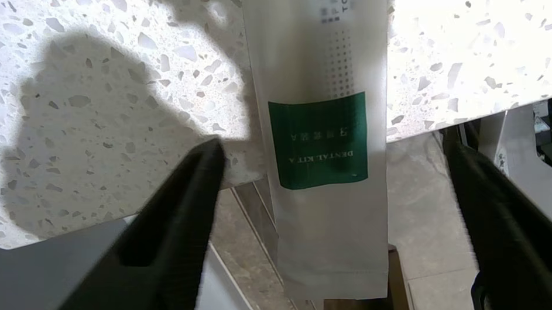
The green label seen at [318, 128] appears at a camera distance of 10.9 cm.
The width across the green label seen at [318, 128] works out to 2.7 cm.
